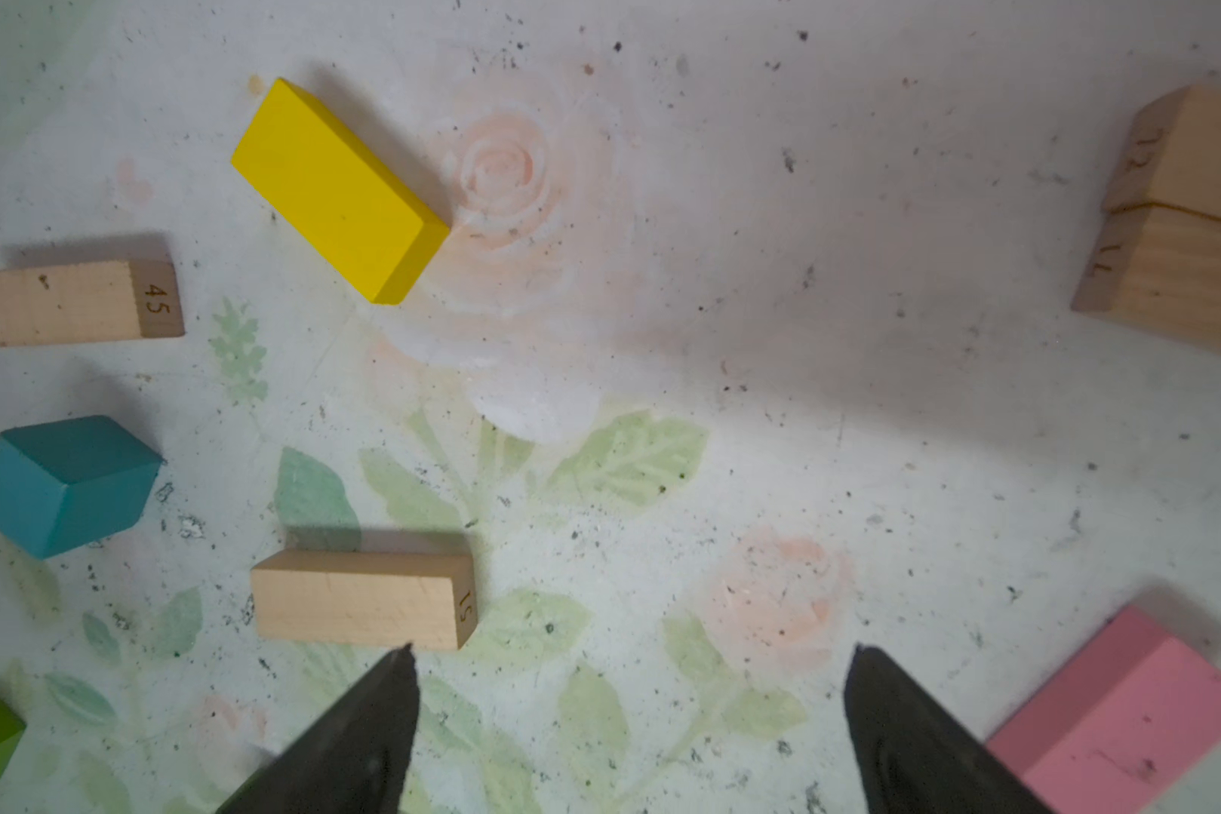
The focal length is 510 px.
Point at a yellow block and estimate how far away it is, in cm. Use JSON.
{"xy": [302, 158], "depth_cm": 15.0}
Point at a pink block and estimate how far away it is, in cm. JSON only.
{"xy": [1137, 708], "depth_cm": 13.6}
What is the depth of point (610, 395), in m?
0.161
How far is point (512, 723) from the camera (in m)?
0.183
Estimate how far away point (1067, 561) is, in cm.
14.7
